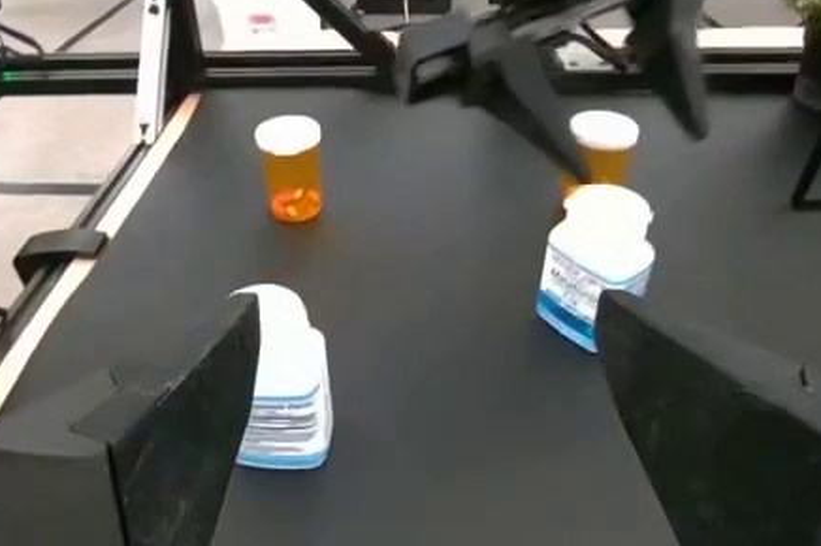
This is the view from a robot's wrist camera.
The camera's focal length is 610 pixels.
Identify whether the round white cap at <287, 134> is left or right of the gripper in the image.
Horizontally, the round white cap at <287, 134> is offset from the gripper to the left.
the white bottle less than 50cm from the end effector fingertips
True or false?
True.
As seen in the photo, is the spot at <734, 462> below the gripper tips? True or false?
True.
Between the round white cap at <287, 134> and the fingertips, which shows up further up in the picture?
In the picture, the round white cap at <287, 134> appears further up.
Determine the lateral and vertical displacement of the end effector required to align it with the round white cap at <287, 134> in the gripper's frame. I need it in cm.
Aligning the claw with the round white cap at <287, 134> in the end effector's frame takes 6.7cm to the left and 4.4cm down.
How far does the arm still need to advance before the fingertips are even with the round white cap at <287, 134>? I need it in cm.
Counting only the direction the gripper points, the round white cap at <287, 134> is ahead of the jaw tips by 31.9cm.
